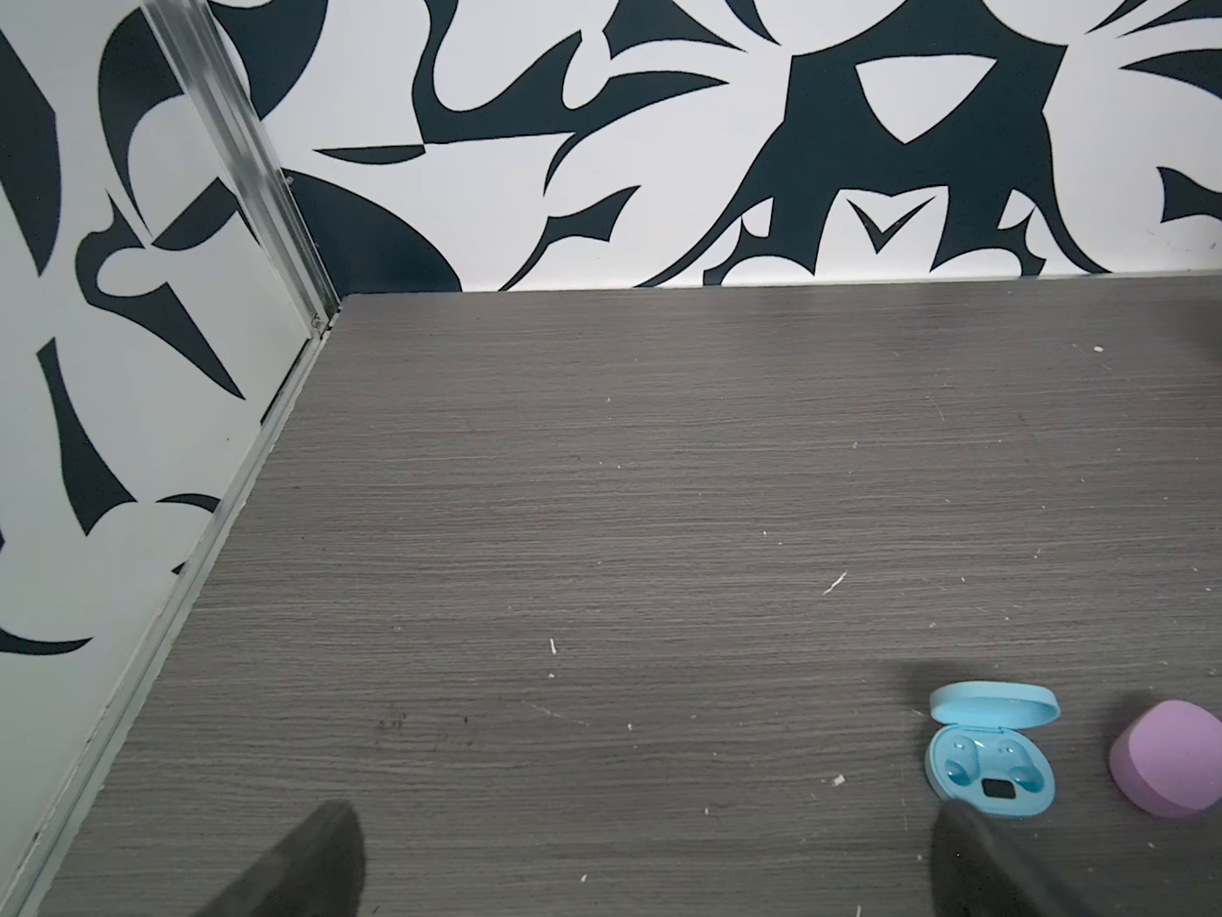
Question: how far is it the pale purple oval case @ (x=1175, y=758) to the blue charging case @ (x=988, y=765)
(1) 14.5 cm
(2) 9.0 cm
Answer: 2

Question: Longest side of the pale purple oval case @ (x=1175, y=758) — how long?
(1) 12.3 cm
(2) 6.0 cm
Answer: 2

Question: i need the depth for the pale purple oval case @ (x=1175, y=758)
(1) 29.2 cm
(2) 19.8 cm
Answer: 1

Question: At what distance from the camera does the blue charging case @ (x=988, y=765) appear?
(1) 15.1 cm
(2) 29.8 cm
Answer: 2

